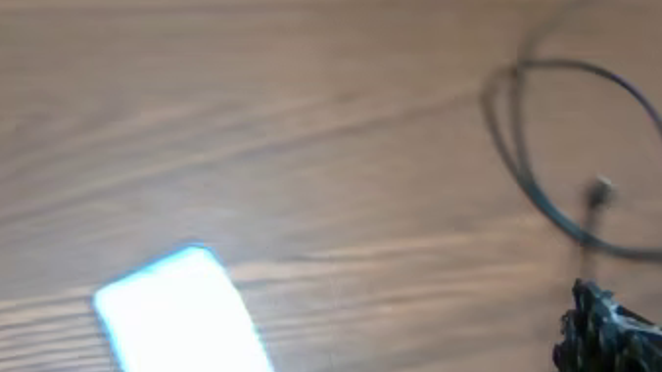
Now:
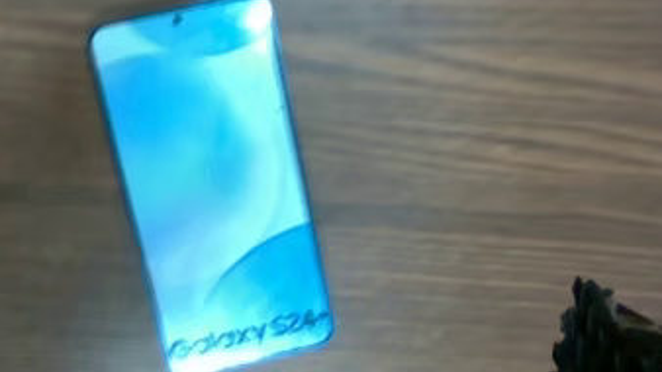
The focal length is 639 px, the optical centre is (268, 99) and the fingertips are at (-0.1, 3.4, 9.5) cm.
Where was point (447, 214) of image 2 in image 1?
[369, 363]
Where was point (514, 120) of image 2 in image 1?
[381, 287]
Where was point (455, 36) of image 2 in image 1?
[323, 244]
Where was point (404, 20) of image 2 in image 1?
[290, 242]
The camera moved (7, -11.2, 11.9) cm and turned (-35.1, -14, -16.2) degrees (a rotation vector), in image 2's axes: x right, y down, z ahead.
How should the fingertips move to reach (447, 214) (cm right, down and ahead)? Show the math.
In image 1: (369, 363)
Lens distortion: small
Corrected for the turn = (369, 363) rotated by (35.1, 14, 16.2) degrees = (505, 3)
Parallax in y = 3 - 214 = -211 px
Pixels from centre = 3 - 99 = -96 px
Depth = (focal length * move down - pixels from centre * move ahead) / parallax = (639 * (-11.2) - (-96) * 11.9) / (-211) = (-7156.8 - (-1142.4)) / (-211) = -6014.4 / (-211) = 28.5 cm
Right of the camera = (x - centre x) * depth / focal length = (447 - 268) * 28.5 / 639 = 8.0 cm
Down from the camera = (y - centre y) * depth / focal length = (214 - 99) * 28.5 / 639 = 5.1 cm
From the fingertips = (right, down, depth) - fingertips = (8.0, 5.1, 28.5) - (-0.1, 3.4, 9.5) = (8.1, 1.7, 19.0) cm
Between the fingers? no
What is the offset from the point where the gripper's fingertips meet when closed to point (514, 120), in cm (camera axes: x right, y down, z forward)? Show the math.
In image 1: (381, 287)
Lens distortion: small
Corrected for the turn = (381, 287) rotated by (35.1, 14, 16.2) degrees = (551, -64)
Parallax in y = -64 - 120 = -184 px
Pixels from centre = -64 - 99 = -163 px
Depth = (focal length * move down - pixels from centre * move ahead) / parallax = (639 * (-11.2) - (-163) * 11.9) / (-184) = (-7156.8 - (-1939.7)) / (-184) = -5217.1 / (-184) = 28.4 cm
Right of the camera = (x - centre x) * depth / focal length = (514 - 268) * 28.4 / 639 = 10.9 cm
Down from the camera = (y - centre y) * depth / focal length = (120 - 99) * 28.4 / 639 = 0.9 cm
From the fingertips = (right, down, depth) - fingertips = (10.9, 0.9, 28.4) - (-0.1, 3.4, 9.5) = (11.0, -2.5, 18.9) cm
Between the fingers? no
